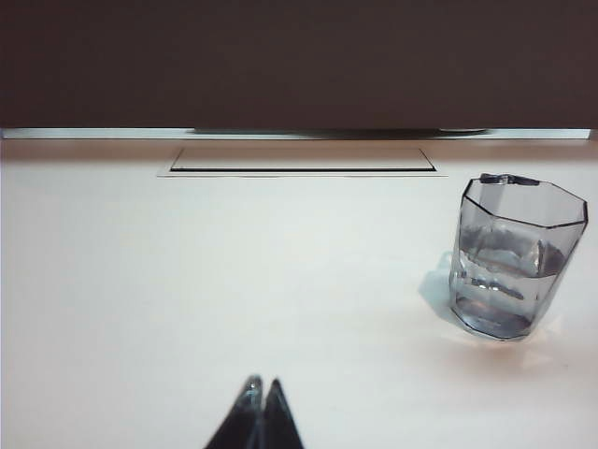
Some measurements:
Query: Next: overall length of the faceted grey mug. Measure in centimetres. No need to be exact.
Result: 12 centimeters
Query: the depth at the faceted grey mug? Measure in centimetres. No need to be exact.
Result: 27 centimeters
